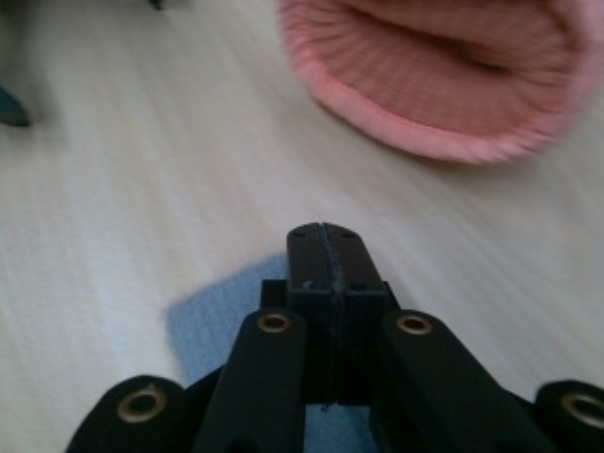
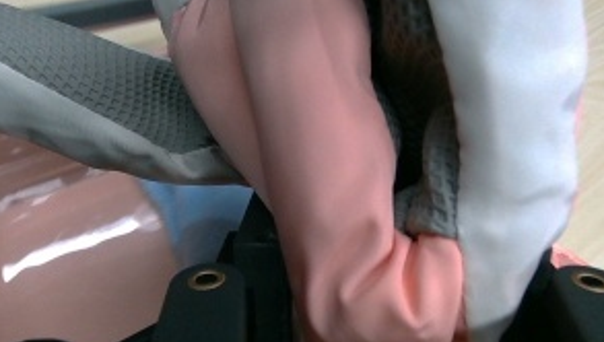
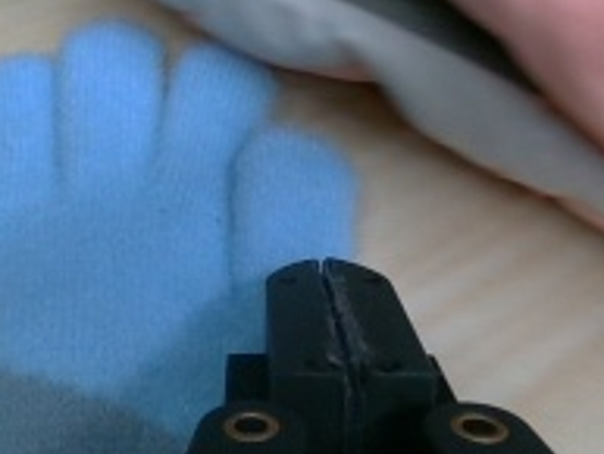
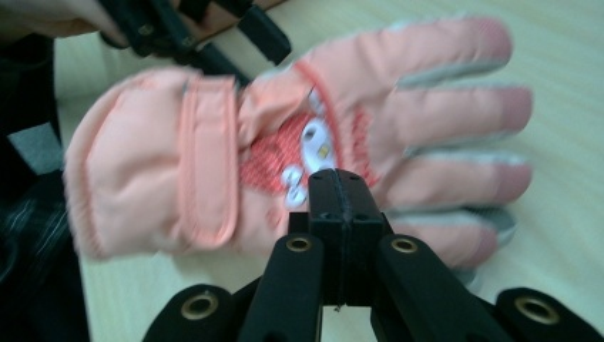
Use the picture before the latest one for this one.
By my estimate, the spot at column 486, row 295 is 12 cm from the camera.
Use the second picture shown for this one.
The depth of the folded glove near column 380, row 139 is 7 cm.
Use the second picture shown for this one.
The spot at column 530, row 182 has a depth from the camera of 6 cm.
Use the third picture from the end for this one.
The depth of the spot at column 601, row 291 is 7 cm.
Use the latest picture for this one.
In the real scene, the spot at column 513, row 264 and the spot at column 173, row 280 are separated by 20 cm, point to point.
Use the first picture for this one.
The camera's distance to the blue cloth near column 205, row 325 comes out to 12 cm.
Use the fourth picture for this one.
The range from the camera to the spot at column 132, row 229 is 14 cm.
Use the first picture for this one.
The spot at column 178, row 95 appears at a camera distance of 16 cm.
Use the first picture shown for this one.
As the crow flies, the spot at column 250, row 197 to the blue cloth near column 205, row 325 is 5 cm.
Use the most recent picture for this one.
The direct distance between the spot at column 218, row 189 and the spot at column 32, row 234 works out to 29 cm.
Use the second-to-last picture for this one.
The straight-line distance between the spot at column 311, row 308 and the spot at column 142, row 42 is 8 cm.
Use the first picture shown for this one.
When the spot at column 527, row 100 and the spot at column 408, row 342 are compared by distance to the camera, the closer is the spot at column 408, row 342.
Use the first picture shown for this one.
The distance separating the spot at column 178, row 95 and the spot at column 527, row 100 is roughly 12 cm.
